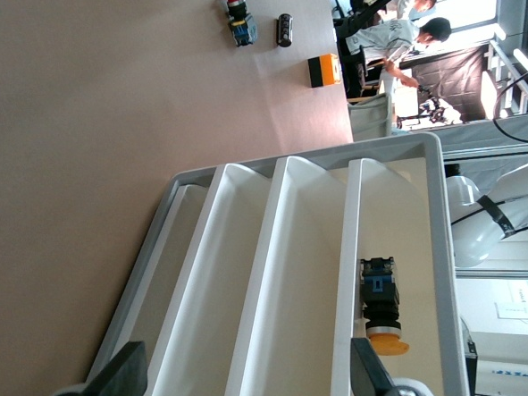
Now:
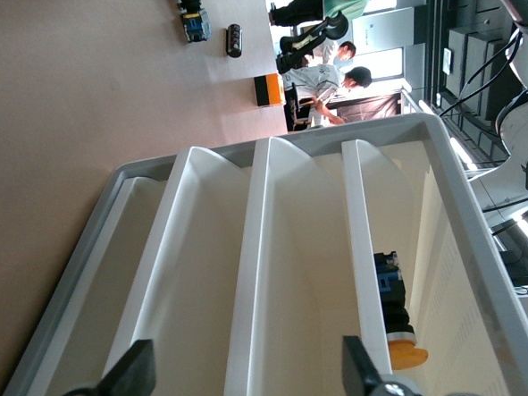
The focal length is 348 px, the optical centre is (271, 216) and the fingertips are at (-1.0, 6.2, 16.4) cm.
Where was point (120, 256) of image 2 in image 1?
[174, 252]
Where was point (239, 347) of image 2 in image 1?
[244, 340]
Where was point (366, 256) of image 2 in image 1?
[350, 266]
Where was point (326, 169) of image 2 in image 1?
[341, 179]
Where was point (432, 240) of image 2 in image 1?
[430, 249]
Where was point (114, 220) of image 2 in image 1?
[170, 222]
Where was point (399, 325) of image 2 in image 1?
[388, 321]
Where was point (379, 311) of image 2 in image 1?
[351, 314]
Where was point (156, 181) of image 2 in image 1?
[203, 187]
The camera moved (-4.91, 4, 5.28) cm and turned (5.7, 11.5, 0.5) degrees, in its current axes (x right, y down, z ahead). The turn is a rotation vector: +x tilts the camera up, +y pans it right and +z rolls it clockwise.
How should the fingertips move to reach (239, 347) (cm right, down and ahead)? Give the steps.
In image 1: (244, 340)
Lens distortion: small
Corrected for the turn = (244, 340) rotated by (-5.7, -11.5, -0.5) degrees = (170, 387)
Disparity in x = 170 - 239 = -69 px
Pixels from centre = 170 - 271 = -101 px
Depth = (focal length · move right - pixels from centre · move ahead) / disparity = (348 · (-4.91) - (-101) · 5.28) / (-69) = (-1708.68 - (-533.28)) / (-69) = -1175.4 / (-69) = 17.0 cm
Right of the camera = (x - centre x) · depth / focal length = (239 - 271) · 17.0 / 348 = -1.6 cm
Down from the camera = (y - centre y) · depth / focal length = (347 - 216) · 17.0 / 348 = 6.4 cm
Offset = (right, down, depth) - fingertips = (-1.6, 6.4, 17.0) - (-1.0, 6.2, 16.4) = (-0.6, 0.2, 0.6) cm
Would the fingertips close on that exact spot? maybe
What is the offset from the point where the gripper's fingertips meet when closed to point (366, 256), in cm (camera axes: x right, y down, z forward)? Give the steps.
In image 1: (350, 266)
Lens distortion: small
Corrected for the turn = (350, 266) rotated by (-5.7, -11.5, -0.5) degrees = (280, 300)
Disparity in x = 280 - 366 = -86 px
Pixels from centre = 280 - 271 = 9 px
Depth = (focal length · move right - pixels from centre · move ahead) / disparity = (348 · (-4.91) - 9 · 5.28) / (-86) = (-1708.68 - 47.52) / (-86) = -1756.2 / (-86) = 20.4 cm
Right of the camera = (x - centre x) · depth / focal length = (366 - 271) · 20.4 / 348 = 5.6 cm
Down from the camera = (y - centre y) · depth / focal length = (256 - 216) · 20.4 / 348 = 2.3 cm
Offset = (right, down, depth) - fingertips = (5.6, 2.3, 20.4) - (-1.0, 6.2, 16.4) = (6.6, -3.9, 4.0) cm
Would the fingertips close on that exact spot? no
